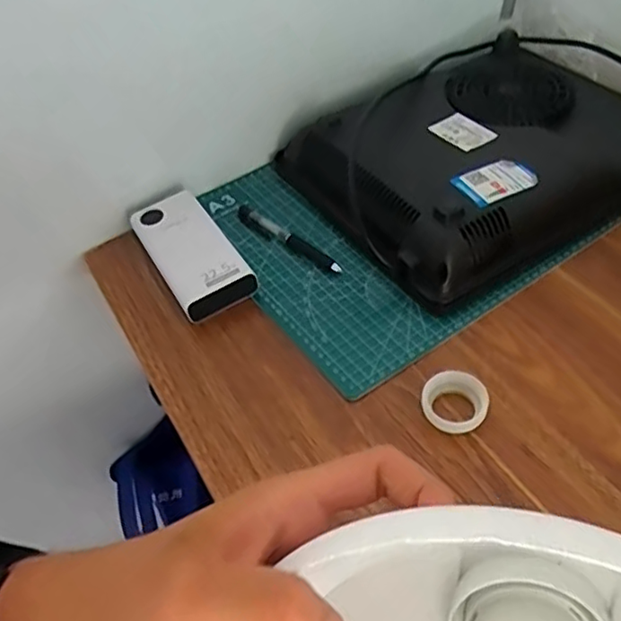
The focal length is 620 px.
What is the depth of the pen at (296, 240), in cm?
57.9
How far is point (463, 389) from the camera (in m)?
0.43
